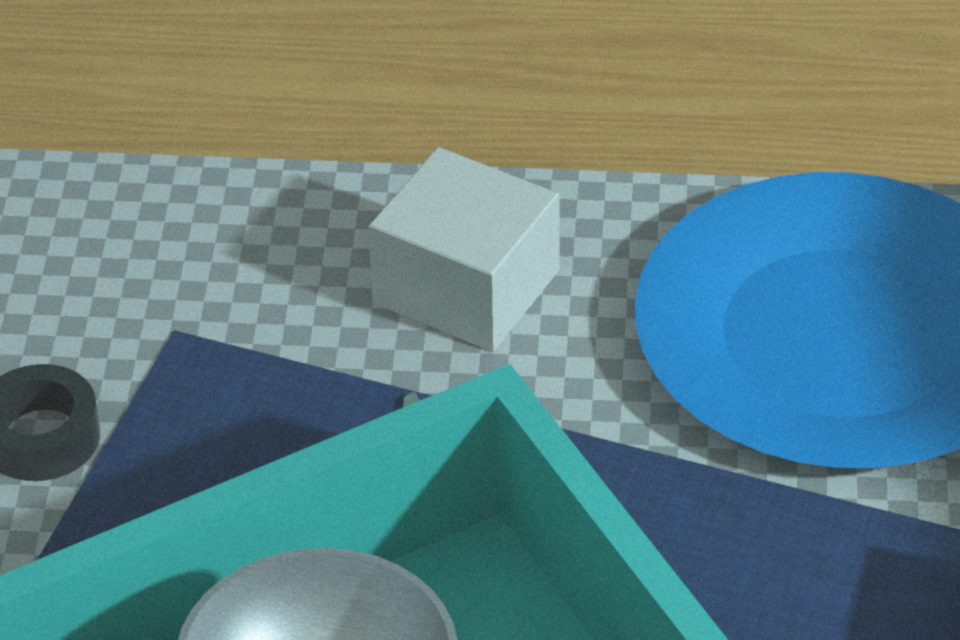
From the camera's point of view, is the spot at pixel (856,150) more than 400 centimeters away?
nope
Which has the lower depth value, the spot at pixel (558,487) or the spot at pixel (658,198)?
the spot at pixel (558,487)
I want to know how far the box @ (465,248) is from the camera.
131 centimeters
